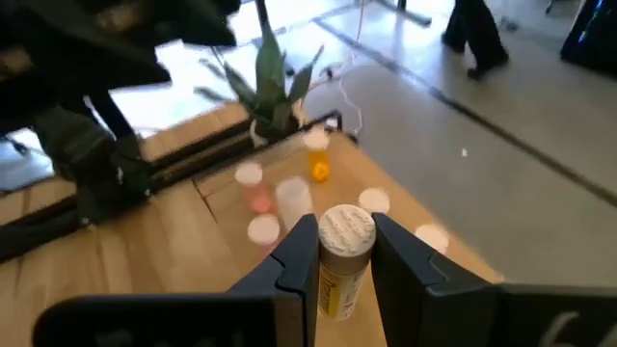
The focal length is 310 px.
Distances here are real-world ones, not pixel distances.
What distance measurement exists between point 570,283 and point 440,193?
2.027 feet

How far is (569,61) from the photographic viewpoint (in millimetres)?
2242

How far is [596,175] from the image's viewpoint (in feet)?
5.084

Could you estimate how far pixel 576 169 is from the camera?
62.58 inches

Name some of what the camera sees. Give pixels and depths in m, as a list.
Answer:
- yellow bottle (339, 262): 0.093 m

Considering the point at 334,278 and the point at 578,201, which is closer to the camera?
the point at 334,278

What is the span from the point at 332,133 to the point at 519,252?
1.299 m

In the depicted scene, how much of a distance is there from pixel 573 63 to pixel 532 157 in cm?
113.3

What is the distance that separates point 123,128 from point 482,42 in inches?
90.91

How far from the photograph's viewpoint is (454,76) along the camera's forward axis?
2255mm

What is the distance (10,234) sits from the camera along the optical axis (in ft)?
1.619

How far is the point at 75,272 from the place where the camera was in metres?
0.490

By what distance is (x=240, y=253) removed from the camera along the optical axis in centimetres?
32.1

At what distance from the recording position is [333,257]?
0.303 feet

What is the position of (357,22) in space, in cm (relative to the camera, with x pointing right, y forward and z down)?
(41.1, 300.2, -146.5)

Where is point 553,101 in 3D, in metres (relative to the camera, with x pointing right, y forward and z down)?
(1.521, 1.964, -0.462)

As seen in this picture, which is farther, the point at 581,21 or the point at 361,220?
the point at 581,21

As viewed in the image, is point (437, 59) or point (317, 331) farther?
point (437, 59)
